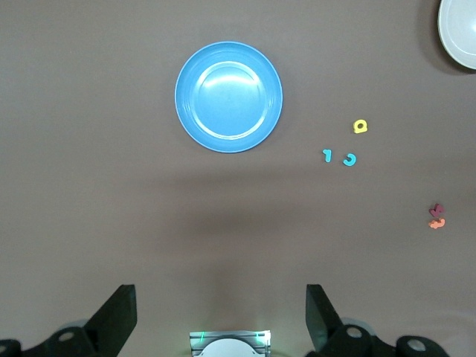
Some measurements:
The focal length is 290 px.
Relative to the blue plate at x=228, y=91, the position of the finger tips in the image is lower.
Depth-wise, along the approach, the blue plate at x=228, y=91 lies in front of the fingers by 39.6 cm.
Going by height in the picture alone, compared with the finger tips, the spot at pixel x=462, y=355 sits lower.
